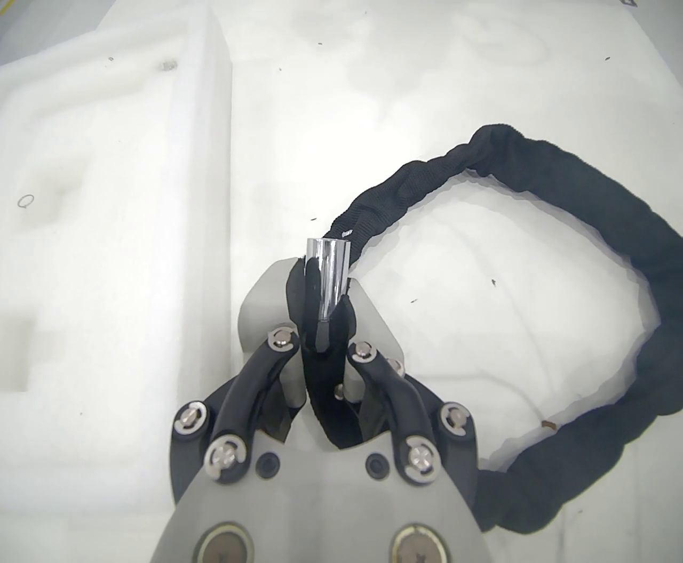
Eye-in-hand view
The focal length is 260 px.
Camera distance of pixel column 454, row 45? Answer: approximately 203 millimeters
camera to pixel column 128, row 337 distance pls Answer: approximately 110 millimeters
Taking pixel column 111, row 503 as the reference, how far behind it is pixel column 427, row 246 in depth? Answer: approximately 62 millimeters
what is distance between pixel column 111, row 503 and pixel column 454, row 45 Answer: approximately 365 millimeters
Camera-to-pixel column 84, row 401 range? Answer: approximately 103 millimeters
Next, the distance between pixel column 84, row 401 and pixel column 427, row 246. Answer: approximately 186 millimeters
